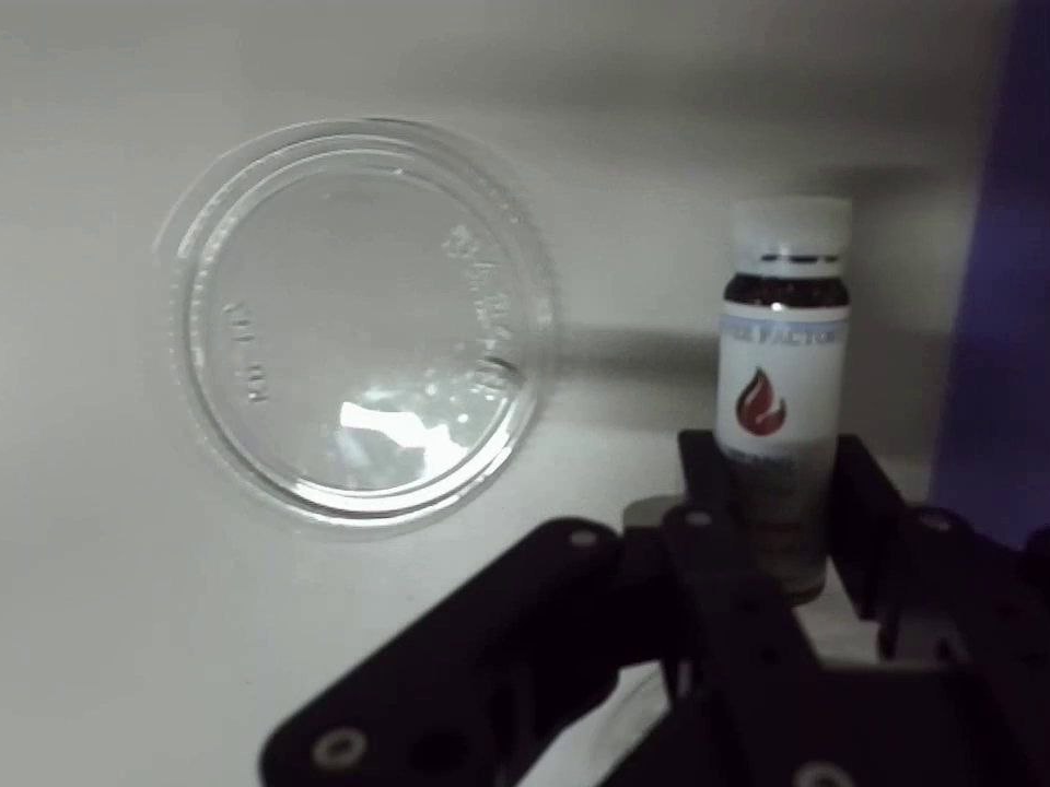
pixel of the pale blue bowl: Not in the image
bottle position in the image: (781, 384)
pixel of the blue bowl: No blue bowl in this image
